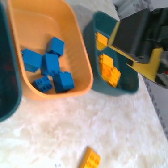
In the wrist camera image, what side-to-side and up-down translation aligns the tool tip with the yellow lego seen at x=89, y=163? right by 1 centimetre, down by 24 centimetres
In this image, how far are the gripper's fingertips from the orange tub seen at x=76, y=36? about 36 centimetres
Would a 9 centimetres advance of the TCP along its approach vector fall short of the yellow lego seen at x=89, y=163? yes
